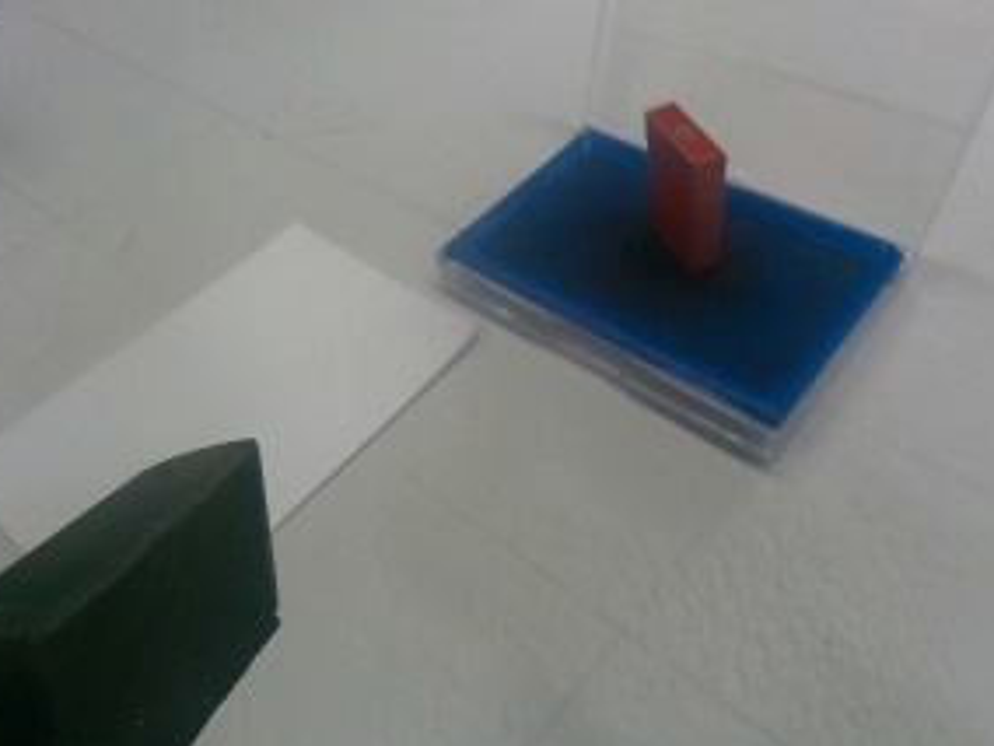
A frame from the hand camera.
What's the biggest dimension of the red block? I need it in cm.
About 4.6 cm, I think.
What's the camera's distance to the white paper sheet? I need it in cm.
26.4 cm or so.
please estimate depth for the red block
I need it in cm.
The camera is 21.8 cm from the red block.
